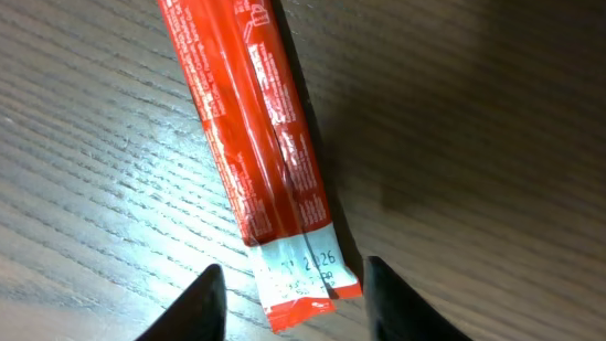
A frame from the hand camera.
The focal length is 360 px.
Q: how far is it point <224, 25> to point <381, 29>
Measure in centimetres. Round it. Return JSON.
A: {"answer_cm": 4}
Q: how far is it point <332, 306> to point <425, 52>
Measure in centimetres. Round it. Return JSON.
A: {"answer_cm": 8}
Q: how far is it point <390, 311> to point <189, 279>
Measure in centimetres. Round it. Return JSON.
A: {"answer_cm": 8}
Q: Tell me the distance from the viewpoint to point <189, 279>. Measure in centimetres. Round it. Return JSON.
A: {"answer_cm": 13}
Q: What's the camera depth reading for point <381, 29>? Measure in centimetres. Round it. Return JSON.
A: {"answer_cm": 10}
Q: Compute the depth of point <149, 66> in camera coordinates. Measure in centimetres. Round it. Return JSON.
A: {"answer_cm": 11}
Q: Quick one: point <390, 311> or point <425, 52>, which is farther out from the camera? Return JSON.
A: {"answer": "point <425, 52>"}
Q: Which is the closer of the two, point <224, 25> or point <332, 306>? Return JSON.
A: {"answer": "point <224, 25>"}
